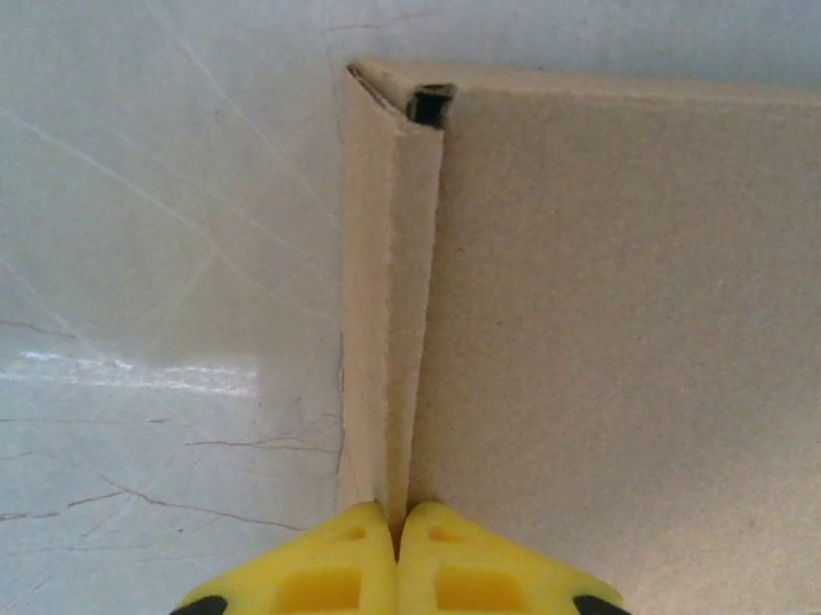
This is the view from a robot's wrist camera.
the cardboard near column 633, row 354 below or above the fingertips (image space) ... above
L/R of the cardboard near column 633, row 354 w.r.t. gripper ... right
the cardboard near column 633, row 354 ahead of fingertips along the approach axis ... 0.9 cm
